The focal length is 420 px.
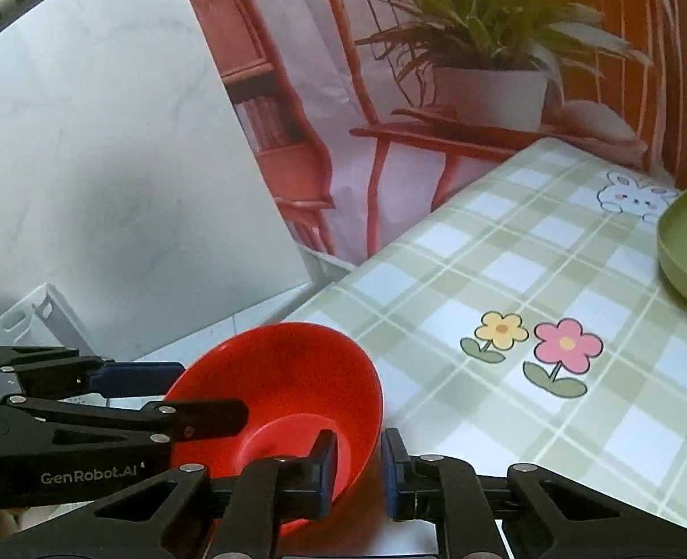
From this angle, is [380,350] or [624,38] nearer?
[380,350]

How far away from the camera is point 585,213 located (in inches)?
12.06

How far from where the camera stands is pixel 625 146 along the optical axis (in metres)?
0.371

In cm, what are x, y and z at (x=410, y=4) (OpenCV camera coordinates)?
(7.3, -32.2, 41.6)

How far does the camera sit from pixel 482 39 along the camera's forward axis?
15.72 inches

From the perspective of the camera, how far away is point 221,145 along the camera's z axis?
2.973 ft

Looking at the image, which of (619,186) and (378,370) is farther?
(619,186)

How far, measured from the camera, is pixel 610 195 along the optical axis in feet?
1.044

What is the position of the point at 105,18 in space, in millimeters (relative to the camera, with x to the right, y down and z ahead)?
(-498, -574, 676)

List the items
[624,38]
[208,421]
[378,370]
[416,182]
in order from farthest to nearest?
[416,182] > [624,38] > [378,370] > [208,421]

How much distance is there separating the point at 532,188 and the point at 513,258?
106 millimetres

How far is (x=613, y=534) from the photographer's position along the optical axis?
0.166 feet

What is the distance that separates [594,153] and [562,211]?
163mm

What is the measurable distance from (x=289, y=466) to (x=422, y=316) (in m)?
0.186

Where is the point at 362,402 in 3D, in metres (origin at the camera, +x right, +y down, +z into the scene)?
(0.008, 0.051, 0.173)

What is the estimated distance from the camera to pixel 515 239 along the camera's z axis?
0.302 metres

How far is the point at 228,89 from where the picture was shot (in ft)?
2.414

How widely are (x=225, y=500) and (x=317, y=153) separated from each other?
27.43 inches

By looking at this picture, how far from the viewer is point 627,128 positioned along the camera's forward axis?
0.355 m

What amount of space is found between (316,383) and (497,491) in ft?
0.410

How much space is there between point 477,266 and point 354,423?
0.516 feet

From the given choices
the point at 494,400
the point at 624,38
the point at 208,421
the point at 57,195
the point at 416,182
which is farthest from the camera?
the point at 57,195

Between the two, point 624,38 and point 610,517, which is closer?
point 610,517
